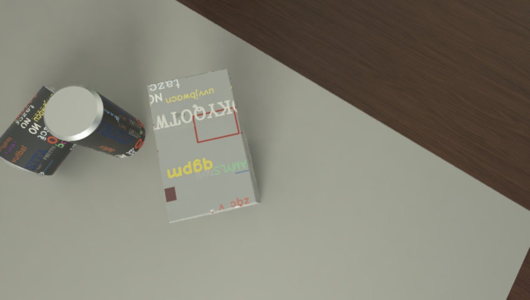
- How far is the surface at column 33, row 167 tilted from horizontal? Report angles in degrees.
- 57°
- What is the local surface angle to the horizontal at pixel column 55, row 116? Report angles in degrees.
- 0°
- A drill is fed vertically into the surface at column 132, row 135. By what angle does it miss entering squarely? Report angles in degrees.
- 90°
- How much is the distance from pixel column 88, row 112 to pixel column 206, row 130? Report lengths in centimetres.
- 20 cm
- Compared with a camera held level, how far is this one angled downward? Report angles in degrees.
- 79°
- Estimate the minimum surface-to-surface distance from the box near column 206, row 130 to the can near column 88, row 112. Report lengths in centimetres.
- 10 cm
